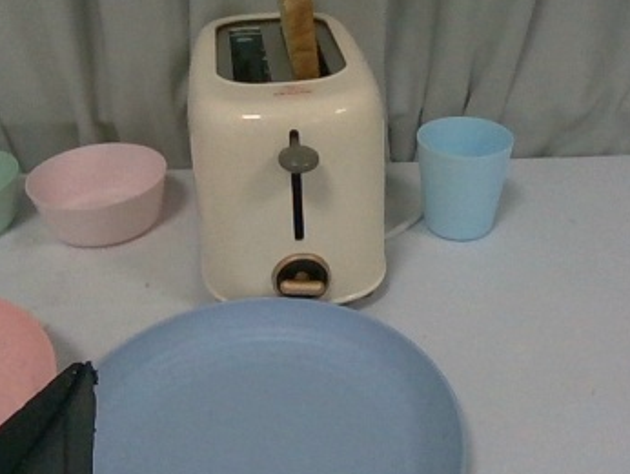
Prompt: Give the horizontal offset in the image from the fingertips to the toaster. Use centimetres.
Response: 1.8 centimetres to the left

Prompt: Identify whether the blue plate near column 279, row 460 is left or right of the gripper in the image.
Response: left

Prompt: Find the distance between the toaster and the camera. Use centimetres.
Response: about 44.0 centimetres

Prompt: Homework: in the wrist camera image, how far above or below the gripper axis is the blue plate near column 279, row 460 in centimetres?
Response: 25.9 centimetres down

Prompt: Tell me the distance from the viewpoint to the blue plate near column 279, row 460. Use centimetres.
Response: about 40.8 centimetres

